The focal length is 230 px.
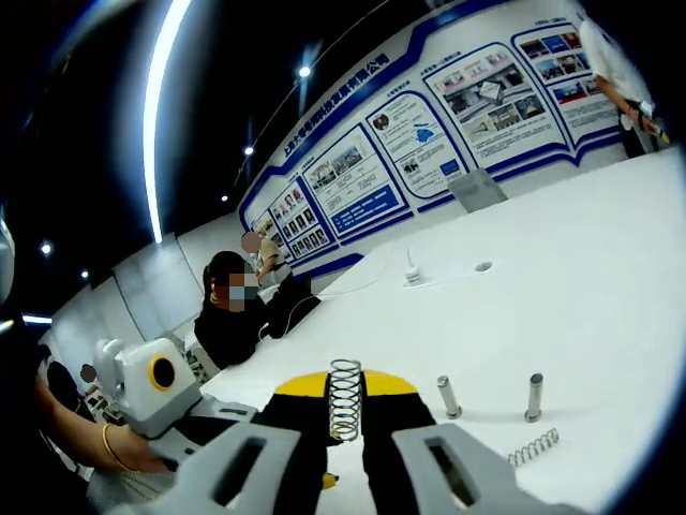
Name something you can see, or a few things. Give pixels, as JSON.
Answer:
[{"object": "spare spring", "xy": [533, 446]}]

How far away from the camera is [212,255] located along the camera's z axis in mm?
4159

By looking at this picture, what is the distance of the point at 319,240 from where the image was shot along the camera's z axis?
3.385m

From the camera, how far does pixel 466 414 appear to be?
0.165 metres

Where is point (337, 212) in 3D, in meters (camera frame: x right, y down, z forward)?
(-0.134, -0.692, 2.919)

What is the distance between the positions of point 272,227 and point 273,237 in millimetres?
202

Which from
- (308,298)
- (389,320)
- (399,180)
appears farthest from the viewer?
(399,180)

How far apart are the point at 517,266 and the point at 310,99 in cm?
290.2

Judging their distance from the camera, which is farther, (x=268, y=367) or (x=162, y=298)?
(x=162, y=298)

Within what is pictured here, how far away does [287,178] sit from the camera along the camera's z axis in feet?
10.281

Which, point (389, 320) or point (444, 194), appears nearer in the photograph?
point (389, 320)

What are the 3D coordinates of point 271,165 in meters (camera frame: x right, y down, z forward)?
(-1.205, -1.592, 3.211)

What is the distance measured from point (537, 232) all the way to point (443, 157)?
1.744m

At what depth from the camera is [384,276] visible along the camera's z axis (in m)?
0.735

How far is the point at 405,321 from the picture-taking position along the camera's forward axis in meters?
0.409

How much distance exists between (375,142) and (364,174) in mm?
405

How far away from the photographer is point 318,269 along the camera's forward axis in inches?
147.59

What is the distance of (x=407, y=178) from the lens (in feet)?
7.004
